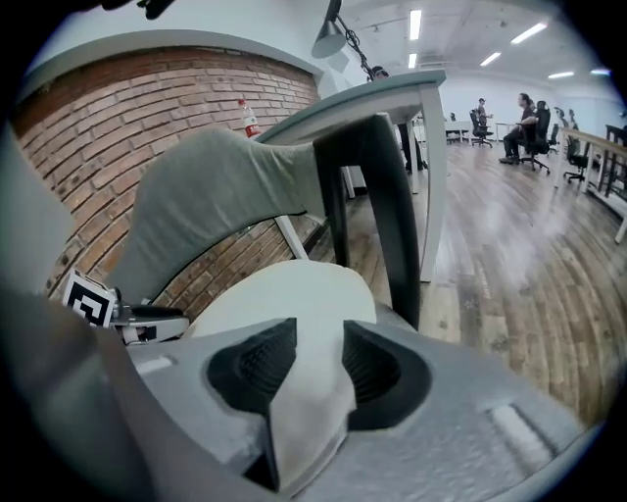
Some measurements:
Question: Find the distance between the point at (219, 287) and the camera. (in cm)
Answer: 56.9

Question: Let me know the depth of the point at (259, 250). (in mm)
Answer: 737

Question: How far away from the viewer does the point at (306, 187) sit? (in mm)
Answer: 215

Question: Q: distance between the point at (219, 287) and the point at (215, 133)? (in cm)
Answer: 57.4

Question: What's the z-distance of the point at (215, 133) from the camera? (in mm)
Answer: 236

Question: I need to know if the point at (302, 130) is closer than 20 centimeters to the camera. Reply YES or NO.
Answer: NO.

